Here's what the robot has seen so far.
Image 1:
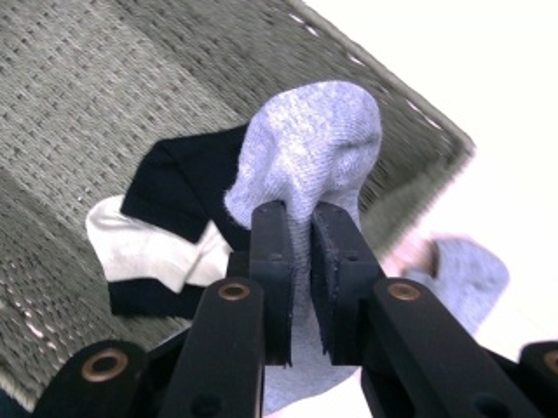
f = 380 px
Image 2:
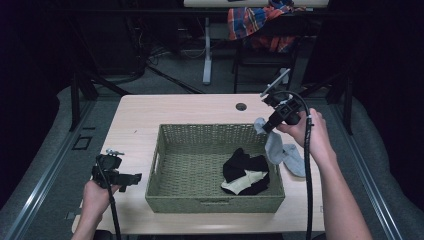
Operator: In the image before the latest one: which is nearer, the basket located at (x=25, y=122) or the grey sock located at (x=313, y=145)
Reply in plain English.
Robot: Of the two, the basket located at (x=25, y=122) and the grey sock located at (x=313, y=145), the one nearest the camera is the grey sock.
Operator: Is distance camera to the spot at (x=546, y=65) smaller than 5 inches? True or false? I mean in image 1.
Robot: False
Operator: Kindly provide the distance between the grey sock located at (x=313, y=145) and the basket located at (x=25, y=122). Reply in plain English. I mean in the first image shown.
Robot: In the real scene, the grey sock located at (x=313, y=145) and the basket located at (x=25, y=122) are separated by 12.2 inches, point to point.
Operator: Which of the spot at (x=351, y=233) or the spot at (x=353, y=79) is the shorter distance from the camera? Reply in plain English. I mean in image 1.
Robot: Checking the spot at (x=351, y=233) against the spot at (x=353, y=79), the one with less depth is the spot at (x=351, y=233).
